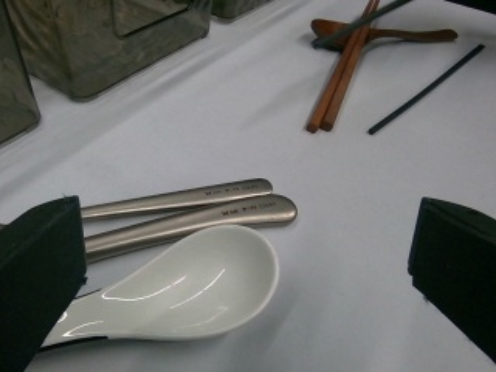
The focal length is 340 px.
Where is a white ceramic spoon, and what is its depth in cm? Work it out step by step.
Pixel: (196, 293)
Edges: (142, 267), (181, 339)
Apparent size = sqrt((181 - 142)^2 + (339 - 267)^2) = 82 px
Physical size ≈ 3.2 cm
Depth = focal length * physical size / apparent size = 340 * 3.2 / 82 = 13.3 cm
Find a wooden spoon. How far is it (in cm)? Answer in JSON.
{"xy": [324, 27], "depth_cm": 30.3}
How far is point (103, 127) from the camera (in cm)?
20.5
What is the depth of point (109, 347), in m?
0.125
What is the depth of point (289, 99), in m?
0.249
